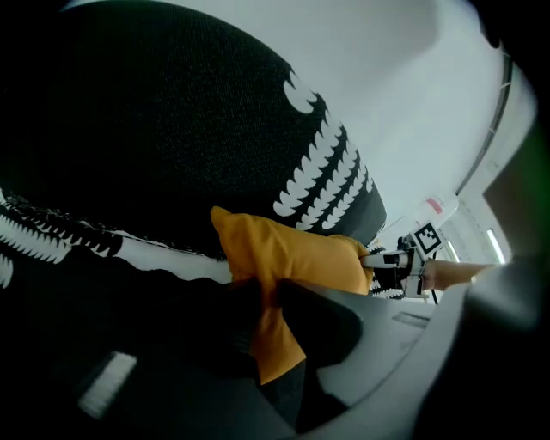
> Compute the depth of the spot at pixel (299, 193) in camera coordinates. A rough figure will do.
about 200 millimetres
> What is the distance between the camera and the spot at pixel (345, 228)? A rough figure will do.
about 340 millimetres
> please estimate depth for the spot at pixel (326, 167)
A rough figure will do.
about 189 millimetres
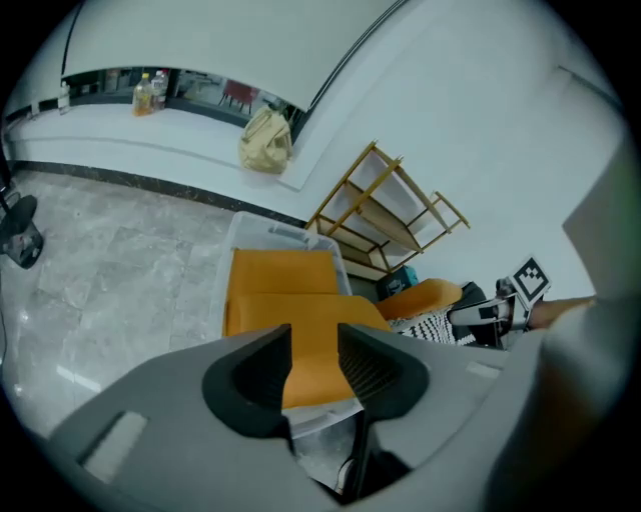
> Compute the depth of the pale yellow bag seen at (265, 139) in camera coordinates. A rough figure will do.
about 438 millimetres
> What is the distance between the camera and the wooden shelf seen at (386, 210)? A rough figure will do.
about 928 millimetres
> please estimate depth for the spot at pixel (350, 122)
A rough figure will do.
about 510 millimetres
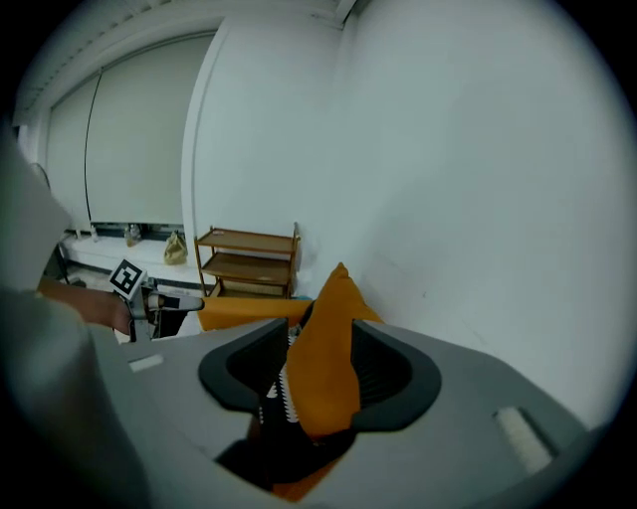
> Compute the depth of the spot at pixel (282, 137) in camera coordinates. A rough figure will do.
about 891 millimetres
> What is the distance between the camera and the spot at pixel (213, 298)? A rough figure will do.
about 642 millimetres
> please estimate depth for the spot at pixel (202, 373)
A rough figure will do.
about 41 millimetres
